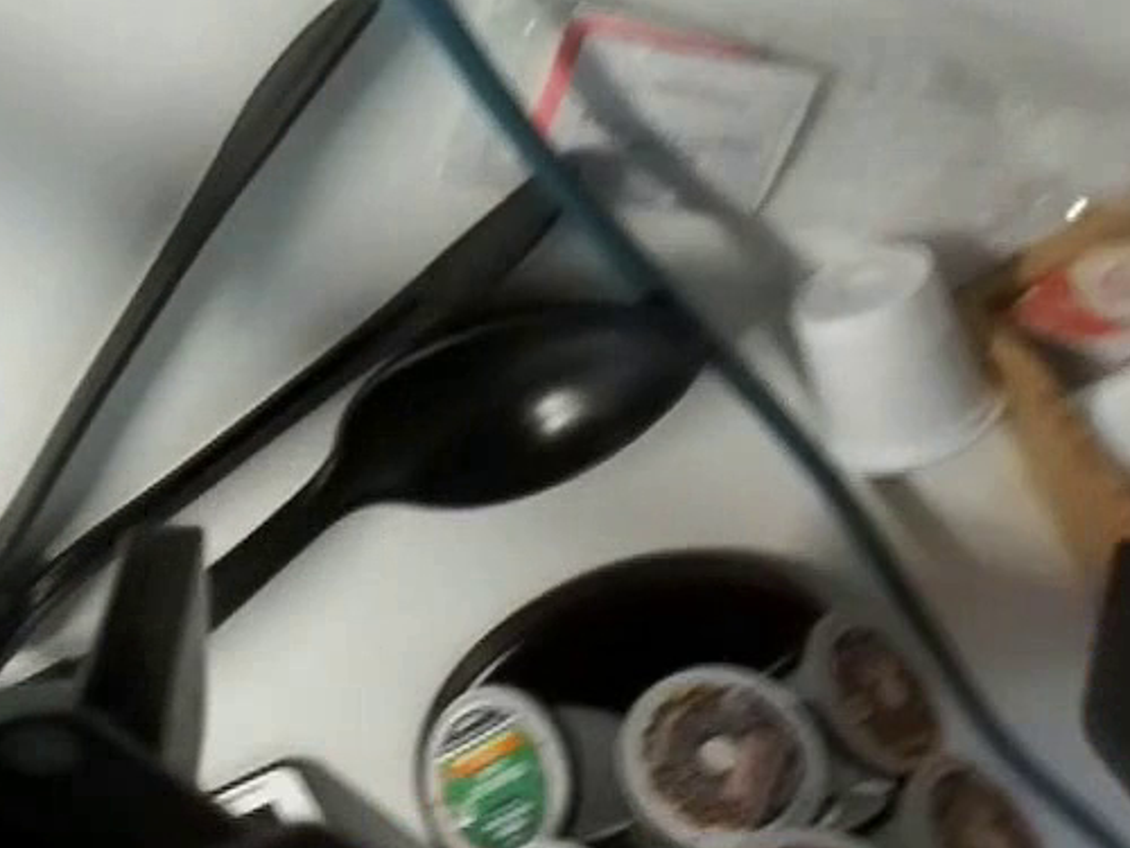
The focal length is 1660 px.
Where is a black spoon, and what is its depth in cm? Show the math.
Position in the image: (532, 390)
Edges: (404, 356), (465, 508)
Size in the image = sqrt((465 - 404)^2 + (508 - 356)^2) = 164 px
Real size: about 4.4 cm
Depth = focal length * real size / size in the image = 1660 * 4.4 / 164 = 44.5 cm
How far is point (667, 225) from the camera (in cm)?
43.0
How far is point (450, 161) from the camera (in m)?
0.417
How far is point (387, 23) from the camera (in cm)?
39.5
